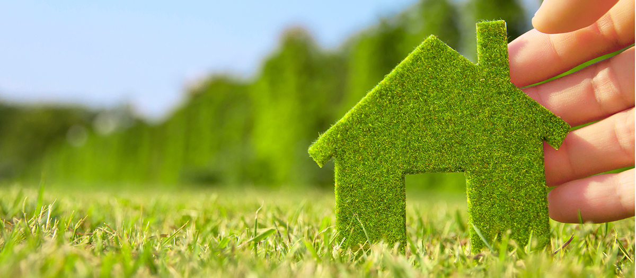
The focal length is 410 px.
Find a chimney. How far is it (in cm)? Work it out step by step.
Position in the image: (493, 47)
Opposite edges: (488, 21), (497, 74)
Size in the image = √((497 - 488)² + (74 - 21)²) = 54 px
Physical size ≈ 1.7 cm
Distance from the camera = focal length · physical size / size in the image = 410 · 1.7 / 54 = 12.9 cm
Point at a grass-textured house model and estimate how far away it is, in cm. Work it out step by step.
Position in the image: (442, 141)
Opposite edges: (320, 166), (559, 118)
Size in the image = √((559 - 320)² + (166 - 118)²) = 244 px
Physical size ≈ 7.7 cm
Distance from the camera = focal length · physical size / size in the image = 410 · 7.7 / 244 = 12.9 cm
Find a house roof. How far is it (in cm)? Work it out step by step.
Position in the image: (442, 105)
Opposite edges: (309, 149), (546, 108)
Size in the image = √((546 - 309)² + (149 - 108)²) = 241 px
Physical size ≈ 7.6 cm
Distance from the camera = focal length · physical size / size in the image = 410 · 7.6 / 241 = 12.9 cm
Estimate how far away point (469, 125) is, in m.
0.13
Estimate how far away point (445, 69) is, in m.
0.13
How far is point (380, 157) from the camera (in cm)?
12.9
